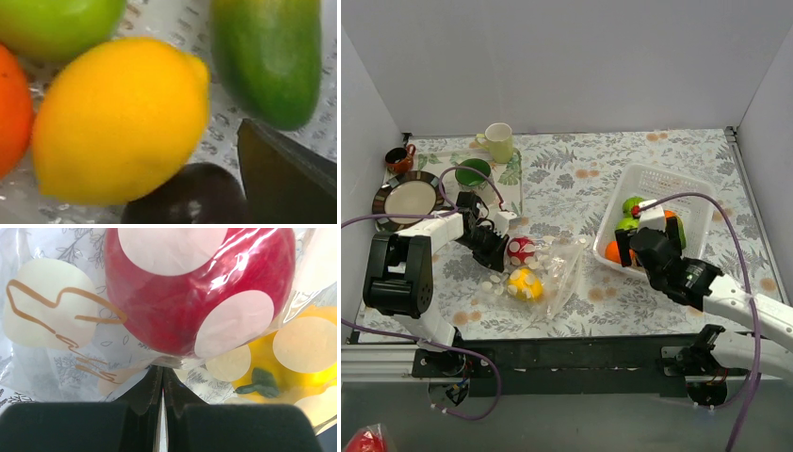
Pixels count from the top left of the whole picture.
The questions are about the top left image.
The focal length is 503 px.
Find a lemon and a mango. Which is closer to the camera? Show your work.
Lemon: pixel (119, 121), depth ≈ 19.0 cm
Mango: pixel (266, 18), depth ≈ 24.5 cm
Comparison: 19.0 < 24.5
Closer to the camera: lemon
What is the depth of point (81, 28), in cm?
21.8
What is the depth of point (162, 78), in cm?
19.7
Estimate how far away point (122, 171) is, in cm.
19.5
